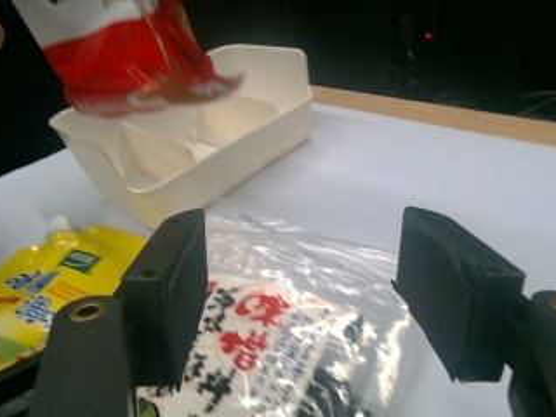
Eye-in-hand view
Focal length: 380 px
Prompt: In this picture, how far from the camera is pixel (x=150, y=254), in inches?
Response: The depth is 3.0 inches.

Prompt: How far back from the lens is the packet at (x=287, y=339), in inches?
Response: 7.6 inches.

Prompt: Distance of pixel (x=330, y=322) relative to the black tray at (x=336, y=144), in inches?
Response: I'd need a view that shows the black tray, and this one doesn't.

